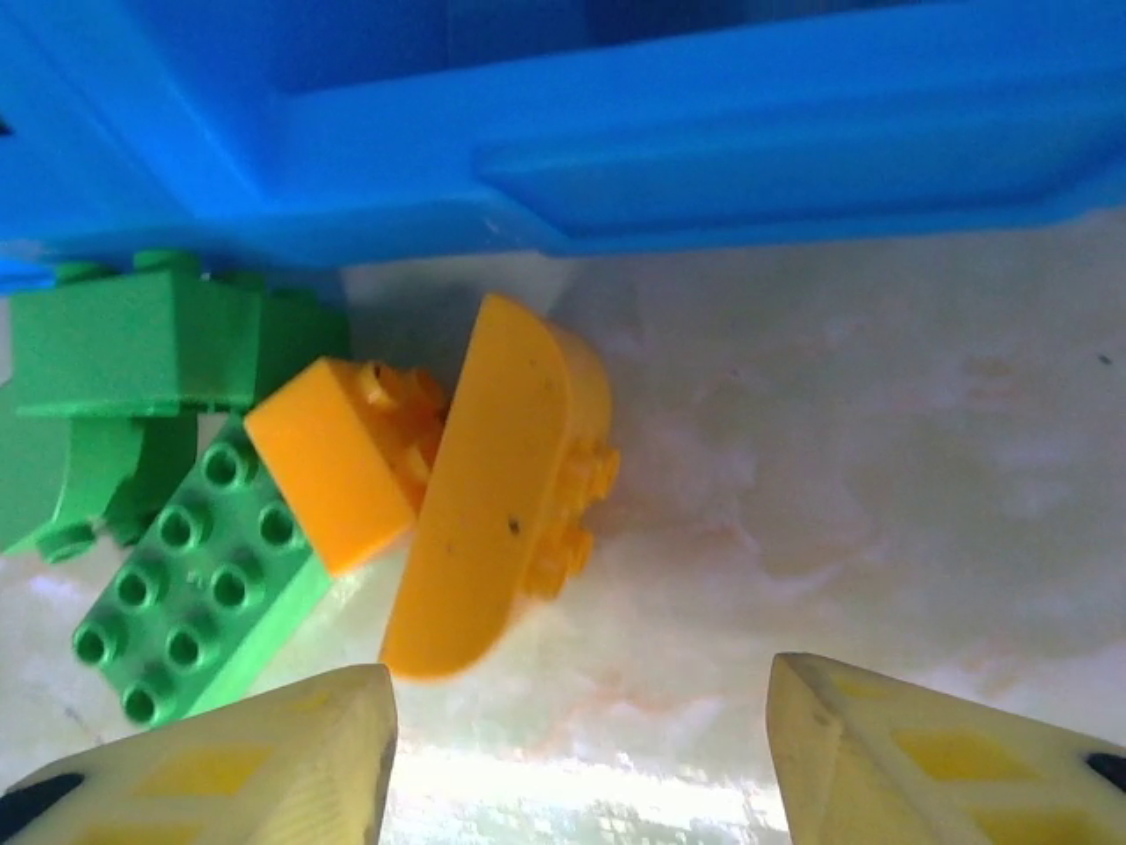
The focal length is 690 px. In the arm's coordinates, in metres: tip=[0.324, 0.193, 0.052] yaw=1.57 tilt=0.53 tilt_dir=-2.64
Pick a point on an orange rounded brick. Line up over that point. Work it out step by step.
Orange rounded brick: pixel (500, 509)
Spot straight below the gripper: (635, 617)
Gap right in the picture ≈ -0.014 m
Gap up in the picture ≈ 0.024 m
Picture right, in the arm's axes = (cos(yaw), sin(yaw)) = (cos(1.57), sin(1.57)) = (0.001, 1.000)
Picture up, in the arm's axes = (-sin(yaw), cos(yaw)) = (-1.000, 0.001)
Move = gap right · picture right + gap up · picture up = -0.014 · (0.001, 1.000) + 0.024 · (-1.000, 0.001) = (-0.024, -0.014) m
Goal = tip + move = (0.324, 0.193) + (-0.024, -0.014) = (0.300, 0.179) m
Distance to move = √((-0.024)² + (-0.014)²) = 0.028 m
Lined up before the move (within 0.02 m)? 0.028 ≥ 0.02, so no
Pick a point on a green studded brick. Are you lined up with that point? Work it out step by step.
Green studded brick: pixel (187, 599)
Spot straight below the gripper: (635, 617)
Gap right in the picture ≈ -0.085 m
Gap up in the picture ≈ 0.005 m
Picture right, in the arm's axes = (cos(yaw), sin(yaw)) = (cos(1.57), sin(1.57)) = (0.001, 1.000)
Picture up, in the arm's axes = (-sin(yaw), cos(yaw)) = (-1.000, 0.001)
Move = gap right · picture right + gap up · picture up = -0.085 · (0.001, 1.000) + 0.005 · (-1.000, 0.001) = (-0.005, -0.085) m
Goal = tip + move = (0.324, 0.193) + (-0.005, -0.085) = (0.319, 0.108) m
Distance to move = √((-0.005)² + (-0.085)²) = 0.085 m
Lined up (within 0.02 m)? 0.085 ≥ 0.02, so no
